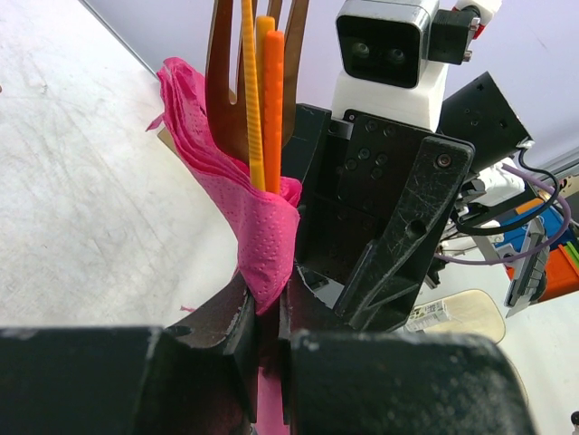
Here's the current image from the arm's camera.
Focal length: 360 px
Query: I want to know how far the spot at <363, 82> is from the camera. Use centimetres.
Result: 18.8 centimetres
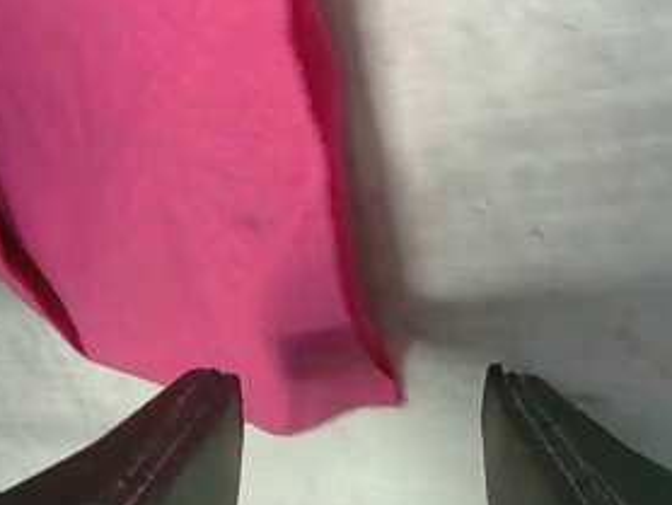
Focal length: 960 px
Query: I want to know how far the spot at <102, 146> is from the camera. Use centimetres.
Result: 17.8 centimetres
